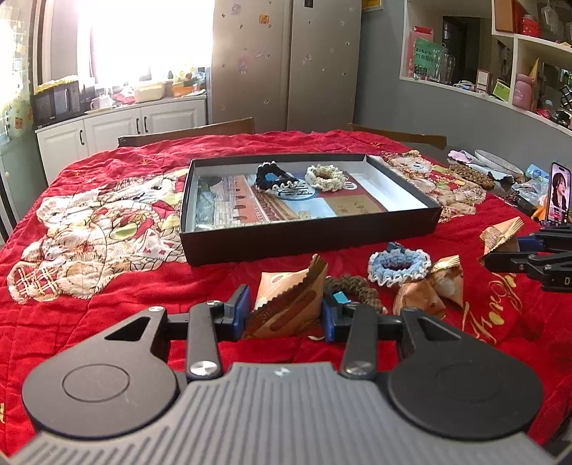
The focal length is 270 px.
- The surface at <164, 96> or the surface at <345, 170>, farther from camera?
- The surface at <164, 96>
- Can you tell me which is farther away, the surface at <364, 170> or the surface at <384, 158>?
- The surface at <384, 158>
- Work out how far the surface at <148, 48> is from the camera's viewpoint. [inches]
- Approximately 62.6 in
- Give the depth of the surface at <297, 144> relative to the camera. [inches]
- Approximately 25.0 in
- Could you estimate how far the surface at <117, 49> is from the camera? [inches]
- Approximately 58.9 in
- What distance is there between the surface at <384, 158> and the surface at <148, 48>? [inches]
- Approximately 82.8 in
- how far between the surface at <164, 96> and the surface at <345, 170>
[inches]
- Approximately 69.9 in
